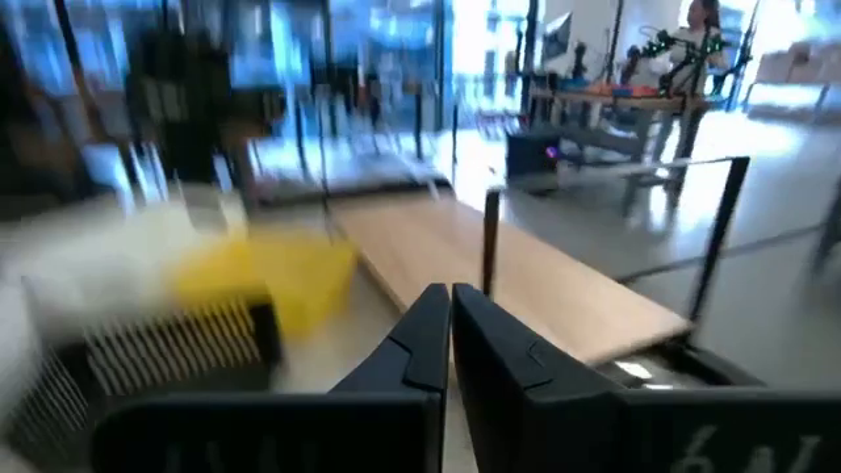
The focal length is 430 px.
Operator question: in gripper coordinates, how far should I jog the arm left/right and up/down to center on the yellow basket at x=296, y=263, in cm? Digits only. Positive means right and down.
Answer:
[-15.5, 15.1]
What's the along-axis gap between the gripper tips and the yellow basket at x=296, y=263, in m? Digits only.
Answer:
0.366
